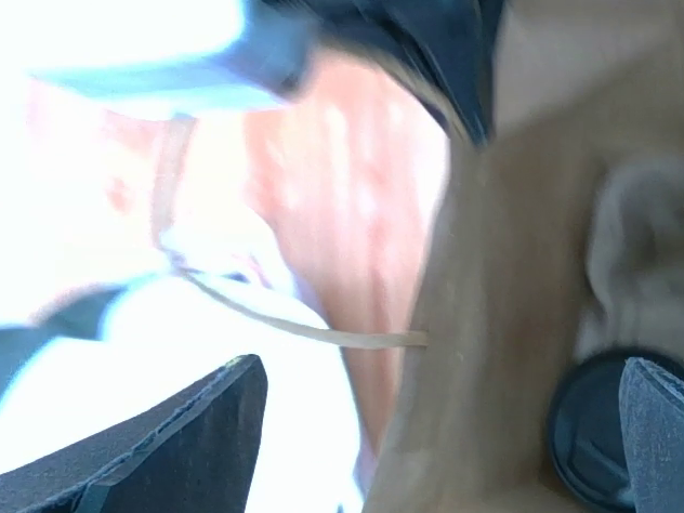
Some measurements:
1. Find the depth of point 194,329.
0.443 m
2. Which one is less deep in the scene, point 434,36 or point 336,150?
point 434,36
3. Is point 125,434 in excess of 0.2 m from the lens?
nope
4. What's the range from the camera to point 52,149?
0.802 m
